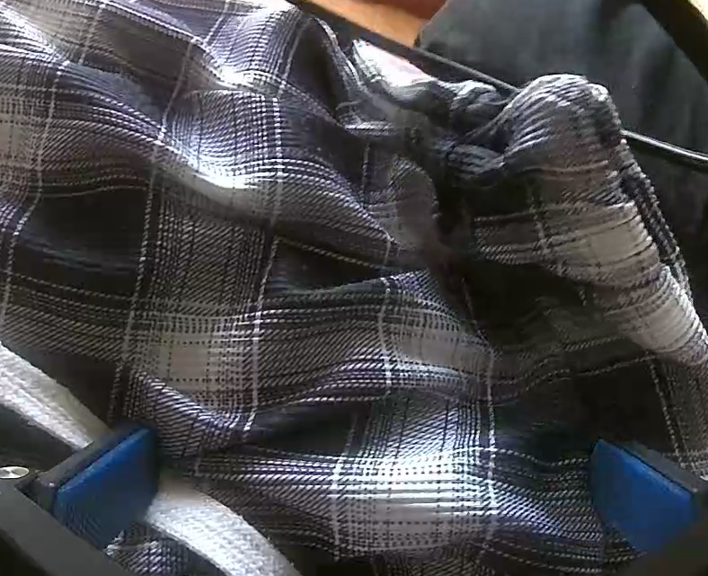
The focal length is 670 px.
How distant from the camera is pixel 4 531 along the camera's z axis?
0.266ft

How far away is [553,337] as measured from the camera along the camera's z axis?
0.565ft

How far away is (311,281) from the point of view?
168mm

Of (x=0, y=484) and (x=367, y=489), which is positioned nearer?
(x=0, y=484)

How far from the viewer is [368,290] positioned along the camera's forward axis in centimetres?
17.0

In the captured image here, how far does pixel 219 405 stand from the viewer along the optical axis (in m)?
0.148

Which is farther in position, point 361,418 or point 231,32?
point 231,32

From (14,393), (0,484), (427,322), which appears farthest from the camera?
(427,322)

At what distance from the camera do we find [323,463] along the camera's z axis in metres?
0.146

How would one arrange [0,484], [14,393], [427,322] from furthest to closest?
[427,322], [14,393], [0,484]

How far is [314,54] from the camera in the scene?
203 mm

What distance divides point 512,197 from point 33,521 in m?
0.140

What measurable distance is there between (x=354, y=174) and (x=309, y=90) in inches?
1.30

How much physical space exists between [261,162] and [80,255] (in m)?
0.054

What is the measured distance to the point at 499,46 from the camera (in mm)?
312

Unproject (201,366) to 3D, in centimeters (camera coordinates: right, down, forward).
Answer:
(-3.5, 1.8, 15.1)

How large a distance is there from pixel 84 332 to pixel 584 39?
0.859ft

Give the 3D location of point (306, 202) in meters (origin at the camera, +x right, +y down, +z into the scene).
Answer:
(-0.012, -0.022, 0.172)

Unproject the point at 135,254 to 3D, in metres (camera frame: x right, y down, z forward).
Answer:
(-0.053, -0.008, 0.156)

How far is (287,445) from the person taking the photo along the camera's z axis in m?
0.148

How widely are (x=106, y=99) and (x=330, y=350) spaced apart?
8.8 centimetres

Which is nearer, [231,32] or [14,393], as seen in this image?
[14,393]

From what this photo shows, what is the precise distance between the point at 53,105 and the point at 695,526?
0.561 ft
